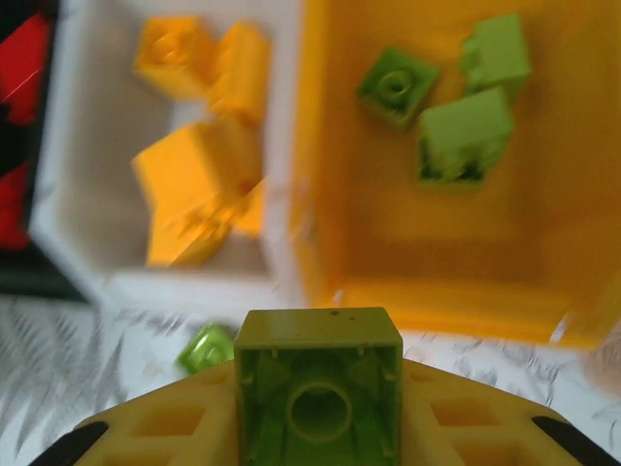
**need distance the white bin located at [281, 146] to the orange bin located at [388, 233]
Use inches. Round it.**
around 3 inches

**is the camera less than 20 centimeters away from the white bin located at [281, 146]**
yes

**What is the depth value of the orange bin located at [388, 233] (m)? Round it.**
around 0.20 meters

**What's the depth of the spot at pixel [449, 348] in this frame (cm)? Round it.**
around 19 centimeters

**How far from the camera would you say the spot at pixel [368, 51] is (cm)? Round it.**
around 22 centimeters

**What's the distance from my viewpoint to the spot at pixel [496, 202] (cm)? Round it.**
around 19 centimeters

